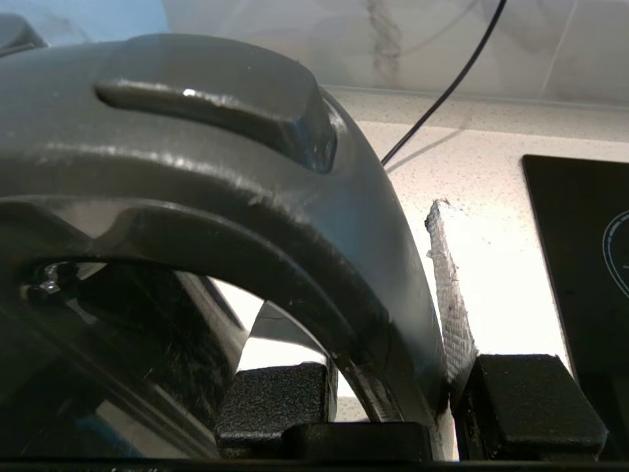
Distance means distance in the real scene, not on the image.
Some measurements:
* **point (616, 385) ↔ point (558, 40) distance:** 38cm.
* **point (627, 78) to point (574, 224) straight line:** 20cm.
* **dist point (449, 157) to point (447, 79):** 10cm.
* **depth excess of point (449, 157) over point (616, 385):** 22cm.
